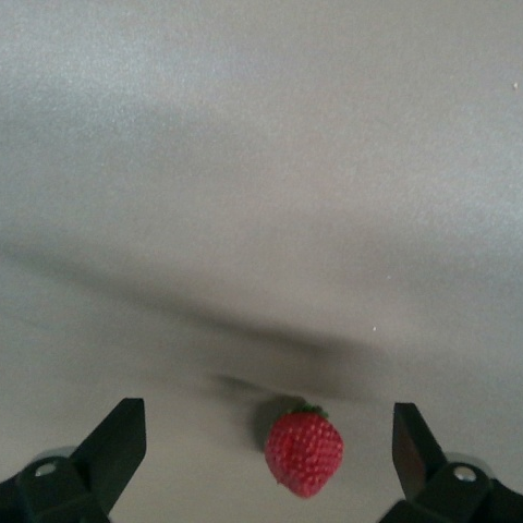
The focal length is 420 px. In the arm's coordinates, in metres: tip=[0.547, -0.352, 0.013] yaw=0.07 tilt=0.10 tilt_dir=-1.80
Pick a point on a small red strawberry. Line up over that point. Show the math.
Small red strawberry: at (304, 449)
Where the gripper would land: (274, 401)
Offset right in the picture ~ 0.013 m
Offset up in the picture ~ -0.011 m
Picture right, in the arm's axes = (cos(yaw), sin(yaw)) = (cos(0.07), sin(0.07)) = (0.998, 0.070)
Picture up, in the arm's axes = (-sin(yaw), cos(yaw)) = (-0.070, 0.998)
Move = offset right * picture right + offset up * picture up = 0.013 * (0.998, 0.070) + (-0.011) * (-0.070, 0.998) = (0.014, -0.010) m
Goal = tip + move = (0.547, -0.352) + (0.014, -0.010) = (0.561, -0.362) m
Distance to move = sqrt(0.014**2 + (-0.010)**2) = 0.017 m
Already lined up (within 0.02 m)? 0.017 < 0.02, so yes
